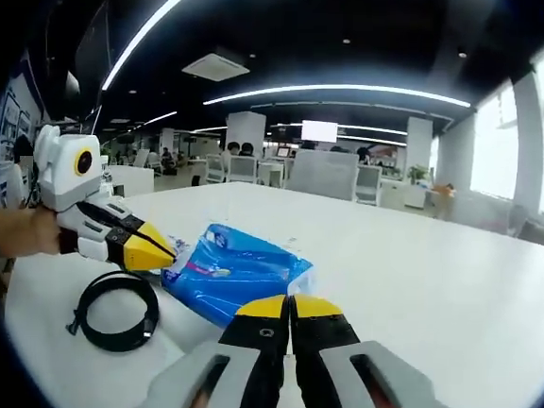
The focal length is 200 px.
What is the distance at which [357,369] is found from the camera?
0.045 metres

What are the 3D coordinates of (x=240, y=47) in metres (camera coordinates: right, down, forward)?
(-0.535, -2.433, 2.397)

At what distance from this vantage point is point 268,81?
366.3 cm

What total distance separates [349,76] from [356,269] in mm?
3853

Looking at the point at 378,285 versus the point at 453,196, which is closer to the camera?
the point at 378,285

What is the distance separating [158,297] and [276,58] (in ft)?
11.759

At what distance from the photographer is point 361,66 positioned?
2551 mm

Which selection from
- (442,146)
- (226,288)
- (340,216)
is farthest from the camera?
(442,146)

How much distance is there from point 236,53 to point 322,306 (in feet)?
11.480

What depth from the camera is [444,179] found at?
3.689 meters

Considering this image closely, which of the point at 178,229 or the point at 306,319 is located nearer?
the point at 306,319

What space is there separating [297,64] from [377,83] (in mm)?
1600

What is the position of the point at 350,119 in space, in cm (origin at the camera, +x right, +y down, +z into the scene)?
(203.7, -223.0, 463.1)

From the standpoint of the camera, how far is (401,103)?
3.701 m

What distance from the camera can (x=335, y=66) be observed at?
2.737 m

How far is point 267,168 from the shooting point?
365.1 centimetres

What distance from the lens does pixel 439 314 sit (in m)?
0.172

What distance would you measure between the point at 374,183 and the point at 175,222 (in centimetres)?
238.6

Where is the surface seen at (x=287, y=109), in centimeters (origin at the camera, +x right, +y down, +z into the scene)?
(39.2, -254.6, 493.8)

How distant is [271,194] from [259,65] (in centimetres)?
321.9

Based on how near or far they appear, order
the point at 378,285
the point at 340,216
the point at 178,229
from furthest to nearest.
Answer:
the point at 340,216 → the point at 178,229 → the point at 378,285

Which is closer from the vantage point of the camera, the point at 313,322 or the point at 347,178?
the point at 313,322

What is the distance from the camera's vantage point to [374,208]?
78.9 centimetres
